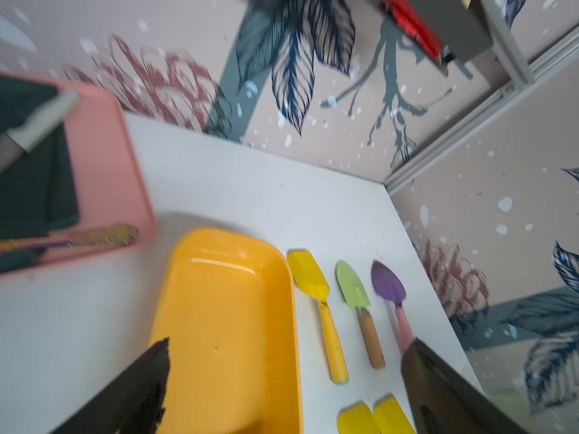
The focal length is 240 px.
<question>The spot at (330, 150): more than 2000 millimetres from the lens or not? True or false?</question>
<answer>false</answer>
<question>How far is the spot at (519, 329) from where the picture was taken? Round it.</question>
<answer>The camera is 60 centimetres from the spot at (519, 329).</answer>
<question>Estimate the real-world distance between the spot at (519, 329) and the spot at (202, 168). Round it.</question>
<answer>roughly 81 centimetres</answer>
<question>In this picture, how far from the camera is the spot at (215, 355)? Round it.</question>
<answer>About 30 centimetres from the camera.</answer>
